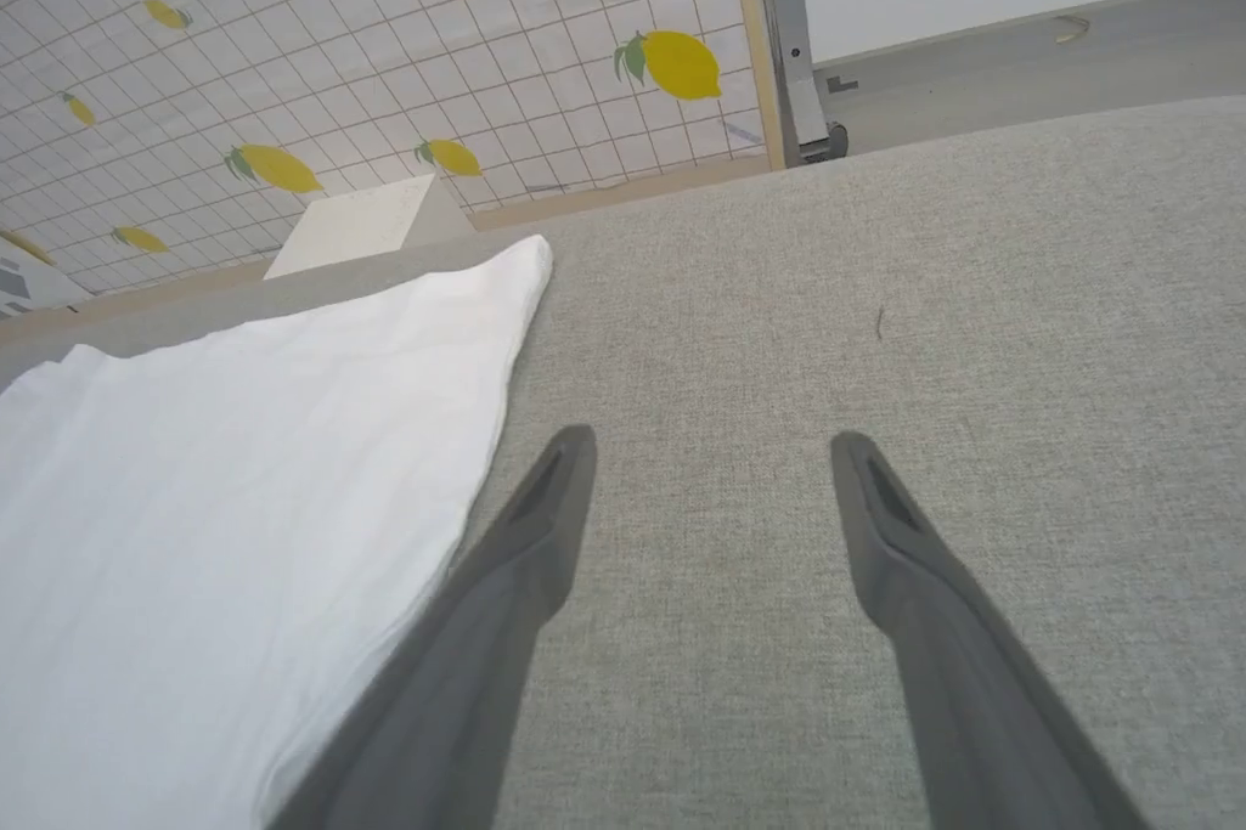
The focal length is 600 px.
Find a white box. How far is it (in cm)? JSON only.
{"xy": [364, 224], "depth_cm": 82.6}
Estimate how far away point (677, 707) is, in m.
0.15
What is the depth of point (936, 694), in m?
0.07
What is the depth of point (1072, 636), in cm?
14.3
